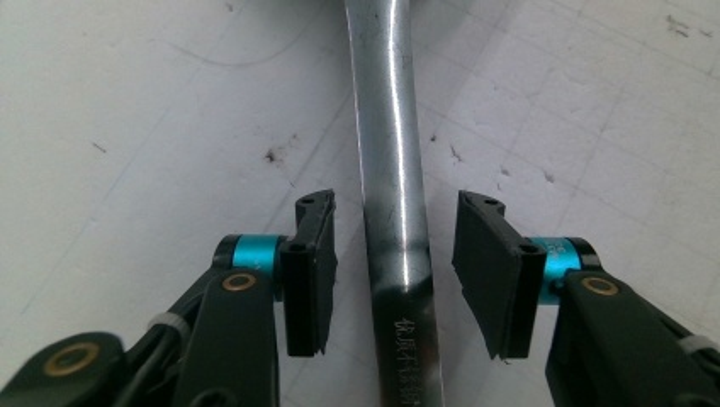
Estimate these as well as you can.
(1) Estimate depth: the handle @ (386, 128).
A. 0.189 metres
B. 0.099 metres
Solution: B.
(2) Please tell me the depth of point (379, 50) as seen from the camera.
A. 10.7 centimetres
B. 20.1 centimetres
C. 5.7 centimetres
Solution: A.
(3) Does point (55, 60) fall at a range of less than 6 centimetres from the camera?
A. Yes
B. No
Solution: B.
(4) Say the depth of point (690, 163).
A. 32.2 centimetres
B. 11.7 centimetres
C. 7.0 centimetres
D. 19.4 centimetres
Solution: B.
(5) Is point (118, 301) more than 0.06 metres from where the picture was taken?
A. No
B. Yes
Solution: B.
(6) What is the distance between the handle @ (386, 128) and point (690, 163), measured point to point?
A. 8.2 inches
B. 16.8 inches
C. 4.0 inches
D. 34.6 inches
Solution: C.
